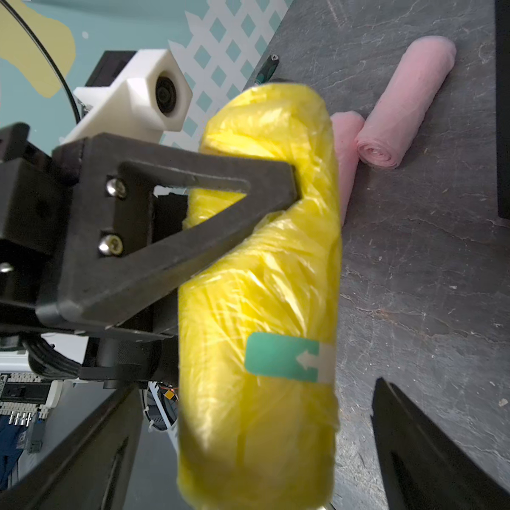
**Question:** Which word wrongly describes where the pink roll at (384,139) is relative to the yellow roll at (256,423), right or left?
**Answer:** left

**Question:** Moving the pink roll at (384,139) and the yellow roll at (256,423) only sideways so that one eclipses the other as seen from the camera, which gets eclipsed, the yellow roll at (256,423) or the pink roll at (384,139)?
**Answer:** the pink roll

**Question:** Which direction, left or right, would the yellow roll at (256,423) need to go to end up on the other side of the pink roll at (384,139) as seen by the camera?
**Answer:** right

